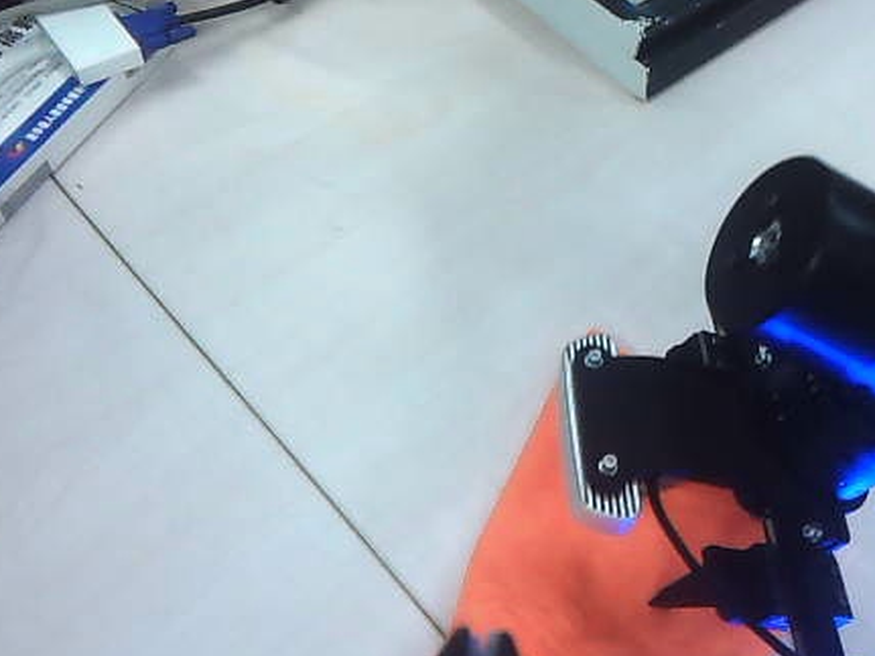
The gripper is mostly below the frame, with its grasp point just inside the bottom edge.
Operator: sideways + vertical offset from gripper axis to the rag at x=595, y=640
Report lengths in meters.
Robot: The gripper should go 0.018 meters to the right and 0.260 meters down.
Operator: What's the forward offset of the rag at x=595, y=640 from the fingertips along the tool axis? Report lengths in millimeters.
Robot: Something like 216 millimeters.
